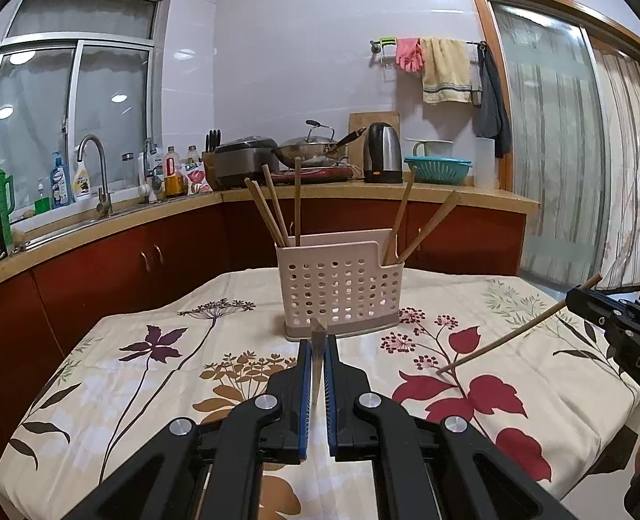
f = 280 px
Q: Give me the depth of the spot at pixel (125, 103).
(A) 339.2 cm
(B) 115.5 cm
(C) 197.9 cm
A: (B)
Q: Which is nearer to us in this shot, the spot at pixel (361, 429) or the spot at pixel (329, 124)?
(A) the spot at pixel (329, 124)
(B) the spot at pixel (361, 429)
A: (B)
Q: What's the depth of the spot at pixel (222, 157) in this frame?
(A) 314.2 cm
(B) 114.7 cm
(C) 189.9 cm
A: (B)
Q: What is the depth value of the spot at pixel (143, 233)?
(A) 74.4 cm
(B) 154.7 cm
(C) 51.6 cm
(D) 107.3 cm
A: (A)
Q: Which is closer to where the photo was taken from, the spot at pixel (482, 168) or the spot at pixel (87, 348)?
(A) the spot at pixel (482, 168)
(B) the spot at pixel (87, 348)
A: (B)
